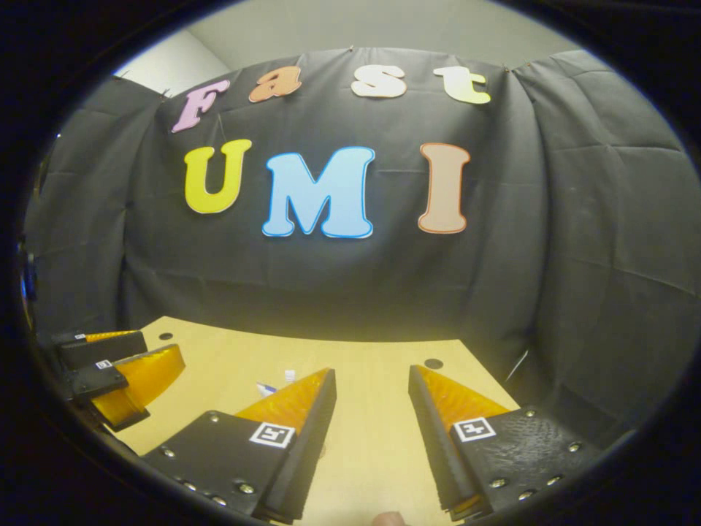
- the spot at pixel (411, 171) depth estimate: 59.7 centimetres
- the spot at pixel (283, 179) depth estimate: 65.7 centimetres
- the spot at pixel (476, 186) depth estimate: 58.3 centimetres
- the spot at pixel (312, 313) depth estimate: 69.7 centimetres
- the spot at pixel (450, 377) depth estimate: 46.3 centimetres
